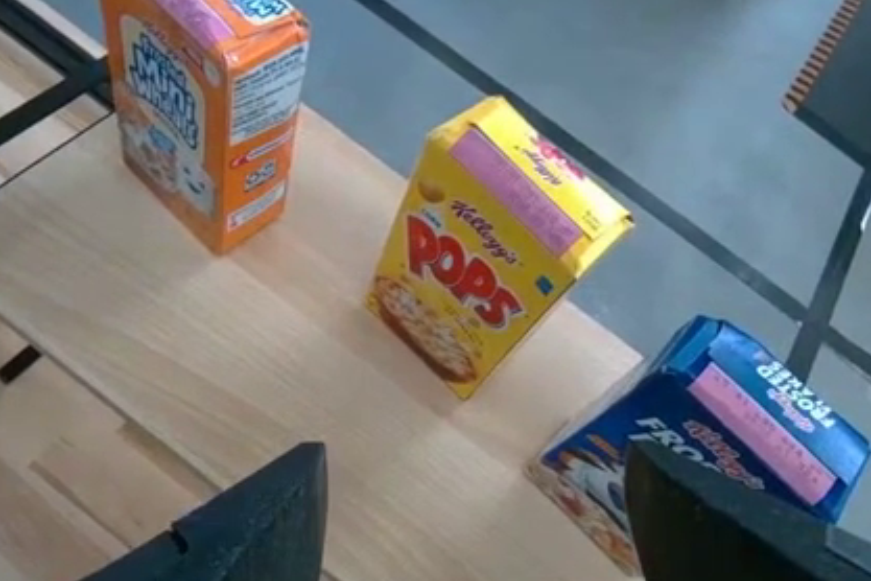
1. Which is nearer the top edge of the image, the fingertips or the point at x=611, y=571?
The fingertips
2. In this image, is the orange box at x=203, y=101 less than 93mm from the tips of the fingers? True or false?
False
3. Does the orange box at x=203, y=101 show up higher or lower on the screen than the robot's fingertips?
Higher
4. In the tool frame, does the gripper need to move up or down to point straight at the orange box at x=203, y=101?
Up
